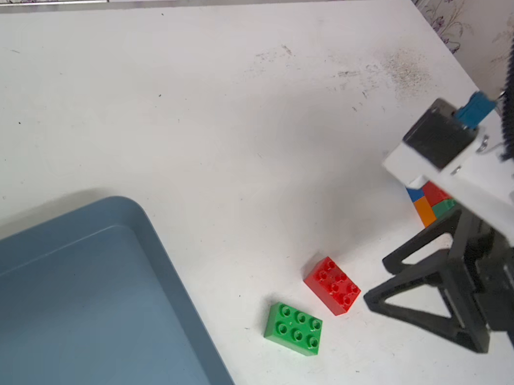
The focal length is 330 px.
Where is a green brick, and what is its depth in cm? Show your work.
Position in the image: (294, 328)
Edge pixels: (268, 318), (319, 340)
Apparent size = √((319 - 268)² + (340 - 318)²) = 56 px
Actual size ≈ 5.1 cm
Depth = focal length × actual size / apparent size = 330 × 5.1 / 56 = 30.1 cm
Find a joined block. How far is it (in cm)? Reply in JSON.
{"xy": [330, 284], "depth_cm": 33.7}
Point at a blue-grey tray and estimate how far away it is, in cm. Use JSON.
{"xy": [60, 316], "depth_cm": 28.3}
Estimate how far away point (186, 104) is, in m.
0.41
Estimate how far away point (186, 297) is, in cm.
28.3
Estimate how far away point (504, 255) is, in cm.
19.1
